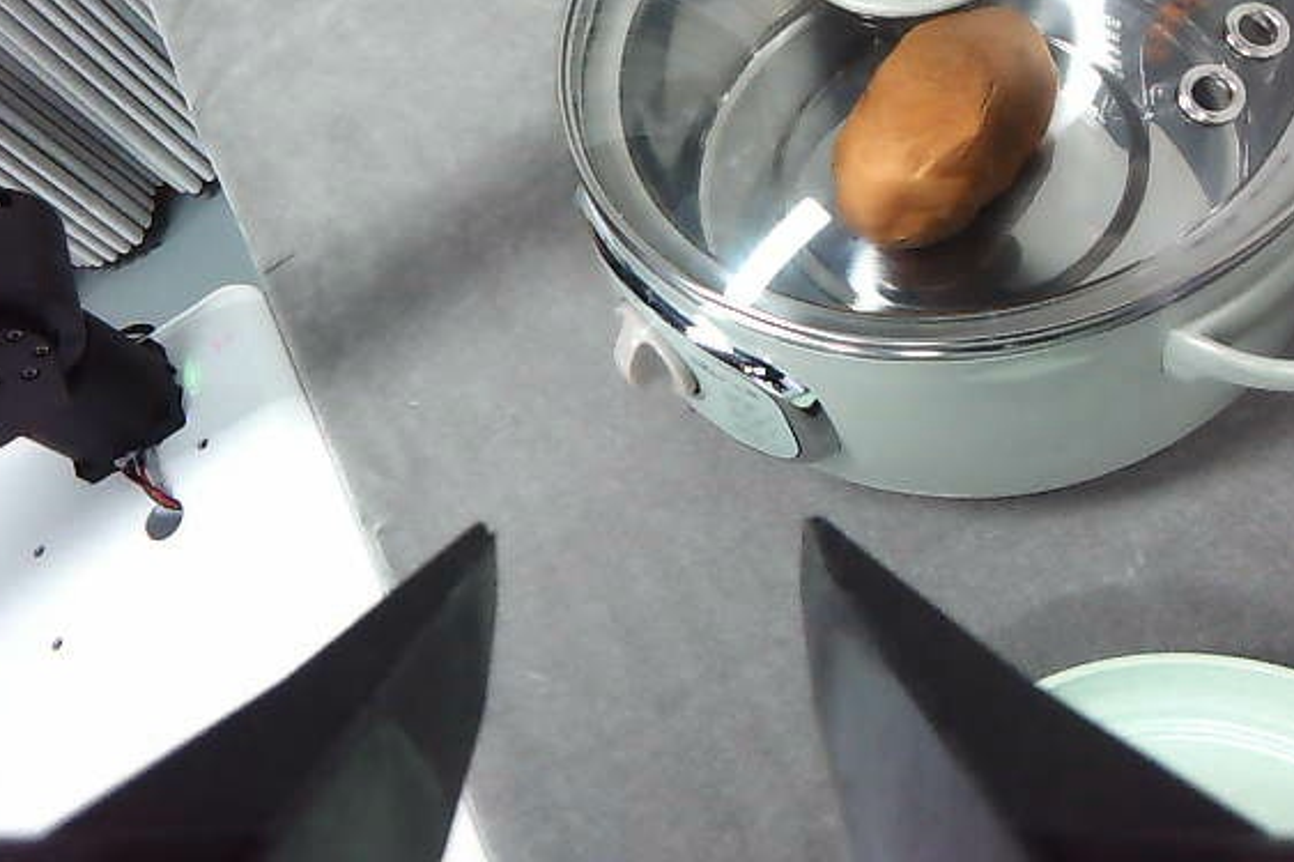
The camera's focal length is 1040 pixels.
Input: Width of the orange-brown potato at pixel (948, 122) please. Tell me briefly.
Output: Just about 0.061 meters.
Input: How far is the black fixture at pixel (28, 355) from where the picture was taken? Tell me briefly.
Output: 0.415 meters or so.
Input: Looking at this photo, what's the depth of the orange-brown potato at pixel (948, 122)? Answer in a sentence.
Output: I'd estimate 0.334 meters.
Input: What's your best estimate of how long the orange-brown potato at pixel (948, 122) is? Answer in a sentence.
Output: I'd put the orange-brown potato at pixel (948, 122) at 0.091 meters.
